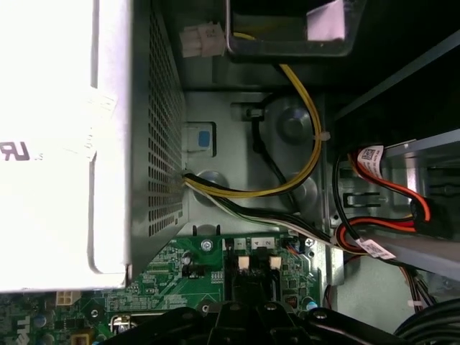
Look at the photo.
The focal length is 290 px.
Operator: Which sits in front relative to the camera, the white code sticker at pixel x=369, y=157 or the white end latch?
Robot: white end latch
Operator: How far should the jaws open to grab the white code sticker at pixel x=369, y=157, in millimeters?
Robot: 12
